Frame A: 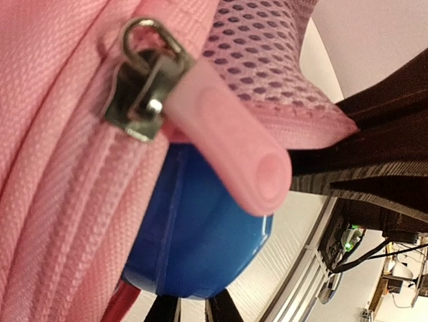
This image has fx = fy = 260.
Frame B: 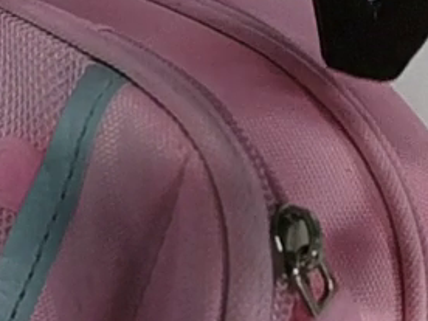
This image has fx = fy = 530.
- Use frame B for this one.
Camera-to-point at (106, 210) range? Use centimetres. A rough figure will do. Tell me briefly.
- Around 9 centimeters.
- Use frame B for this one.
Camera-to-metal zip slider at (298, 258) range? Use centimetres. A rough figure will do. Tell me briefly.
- Approximately 8 centimeters.
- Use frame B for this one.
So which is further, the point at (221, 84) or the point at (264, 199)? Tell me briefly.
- The point at (221, 84) lies farther out.
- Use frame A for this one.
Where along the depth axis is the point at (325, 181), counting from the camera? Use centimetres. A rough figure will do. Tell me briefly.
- About 7 centimeters from the camera.
